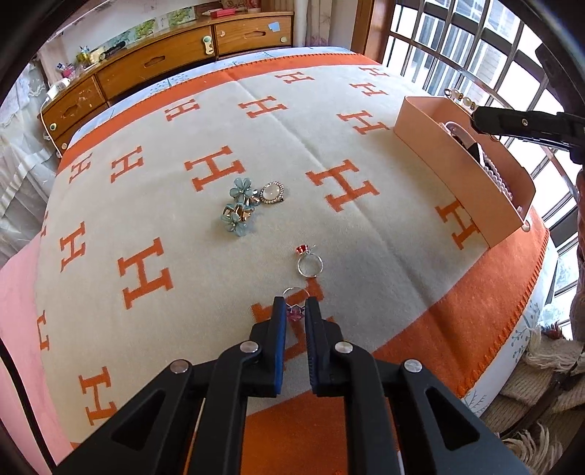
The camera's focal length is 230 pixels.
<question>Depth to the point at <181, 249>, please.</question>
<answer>Approx. 15 cm.</answer>
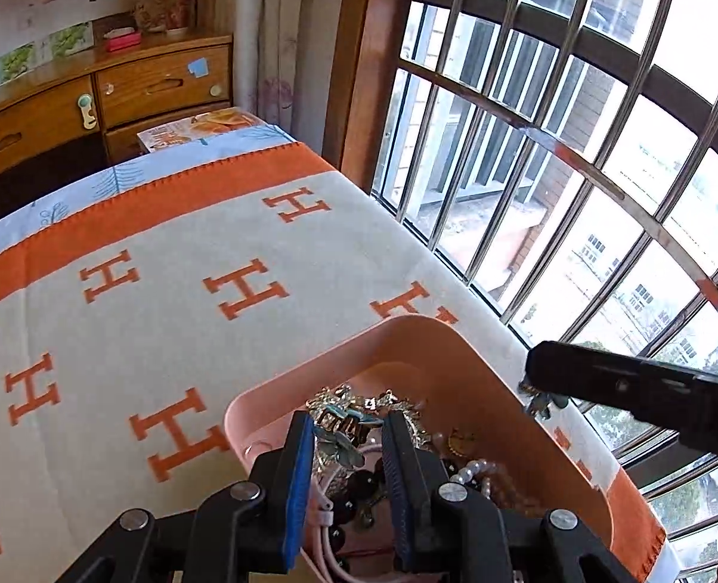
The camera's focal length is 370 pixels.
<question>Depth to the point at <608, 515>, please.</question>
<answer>Approx. 13 cm.</answer>
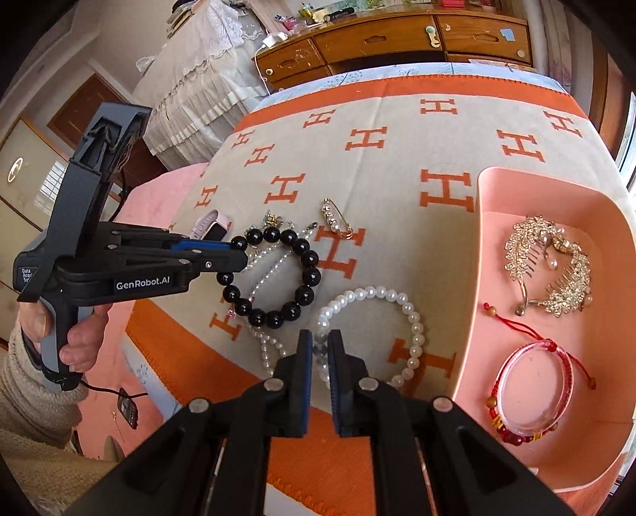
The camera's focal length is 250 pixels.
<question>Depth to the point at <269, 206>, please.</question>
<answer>Approx. 26 cm.</answer>
